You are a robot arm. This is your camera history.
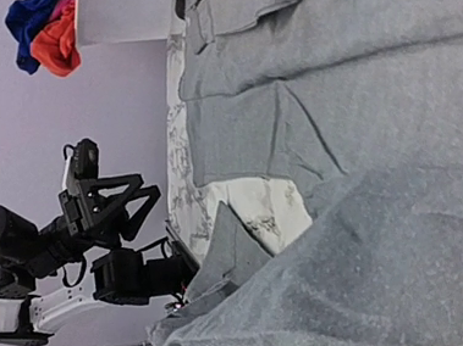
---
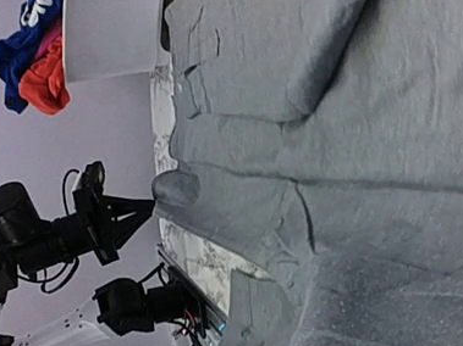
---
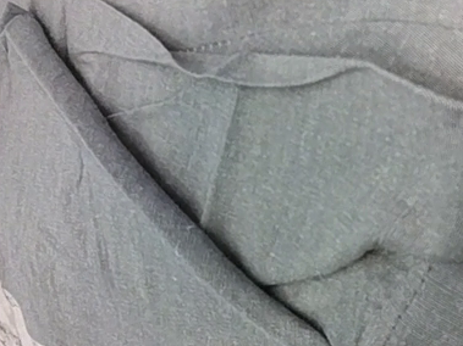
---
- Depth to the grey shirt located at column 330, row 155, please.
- 9.7 centimeters
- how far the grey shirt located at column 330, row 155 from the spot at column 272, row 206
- 2.2 centimeters
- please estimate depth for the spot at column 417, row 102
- 8.1 centimeters
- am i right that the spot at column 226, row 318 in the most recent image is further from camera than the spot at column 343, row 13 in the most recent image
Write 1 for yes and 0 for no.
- 1
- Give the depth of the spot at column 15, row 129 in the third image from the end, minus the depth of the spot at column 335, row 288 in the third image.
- 66.7 centimeters
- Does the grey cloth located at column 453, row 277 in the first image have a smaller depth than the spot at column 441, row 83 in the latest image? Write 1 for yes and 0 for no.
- 0
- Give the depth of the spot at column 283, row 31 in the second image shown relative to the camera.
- 30.3 centimeters
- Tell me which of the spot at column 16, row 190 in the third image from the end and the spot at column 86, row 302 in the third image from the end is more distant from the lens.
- The spot at column 16, row 190 in the third image from the end
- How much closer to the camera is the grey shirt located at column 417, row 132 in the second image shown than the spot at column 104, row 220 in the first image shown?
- 27.2 centimeters
